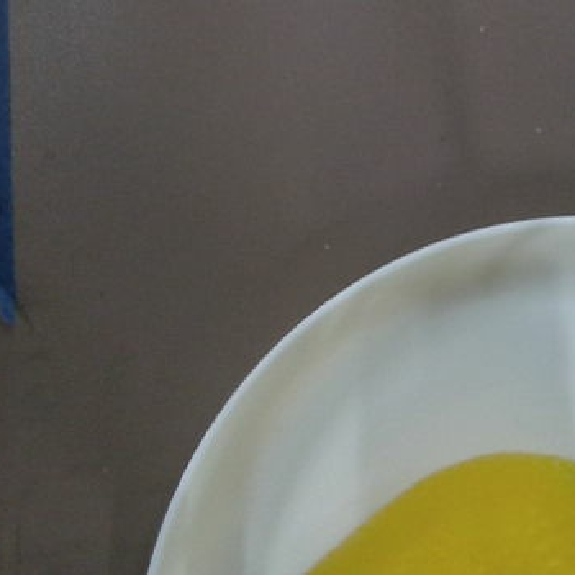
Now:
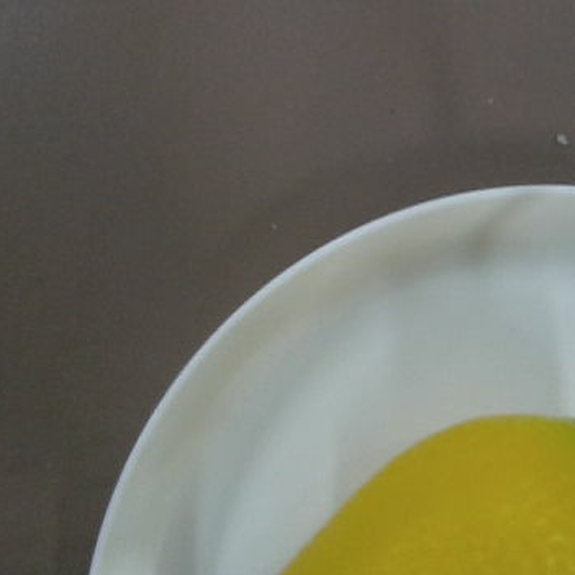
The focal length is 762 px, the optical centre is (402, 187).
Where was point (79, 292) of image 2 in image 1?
[138, 306]
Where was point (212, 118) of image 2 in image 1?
[268, 142]
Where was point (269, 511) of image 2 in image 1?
[315, 524]
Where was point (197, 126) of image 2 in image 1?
[254, 150]
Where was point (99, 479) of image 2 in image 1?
[152, 486]
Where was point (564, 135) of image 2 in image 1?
out of view
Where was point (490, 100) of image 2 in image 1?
[536, 131]
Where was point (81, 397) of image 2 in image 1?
[137, 407]
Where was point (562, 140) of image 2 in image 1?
out of view
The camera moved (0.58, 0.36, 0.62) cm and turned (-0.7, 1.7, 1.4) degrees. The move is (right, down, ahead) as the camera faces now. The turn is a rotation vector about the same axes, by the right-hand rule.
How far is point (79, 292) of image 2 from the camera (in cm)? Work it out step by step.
Same point in image 1: (138, 306)
Lens distortion: small
Without the rotation = (138, 306) rotated by (0.7, -1.7, -1.4) degrees = (116, 304)
Disparity in x = 116 − 79 = 37 px
Pixels from centre = 116 − 402 = -286 px
Depth = (focal length × move right − pixels from centre × move ahead) / disparity = (762 × 0.58 − (-286) × 0.62) / 37 = (441.96 − (-177.32)) / 37 = 619.28 / 37 = 16.7 cm
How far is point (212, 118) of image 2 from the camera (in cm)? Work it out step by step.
Same point in image 1: (268, 142)
Lens distortion: small
Without the rotation = (268, 142) rotated by (0.7, -1.7, -1.4) degrees = (243, 136)
Disparity in x = 243 − 212 = 31 px
Pixels from centre = 243 − 402 = -159 px
Depth = (focal length × move right − pixels from centre × move ahead) / disparity = (762 × 0.58 − (-159) × 0.62) / 31 = (441.96 − (-98.58)) / 31 = 540.54 / 31 = 17.4 cm
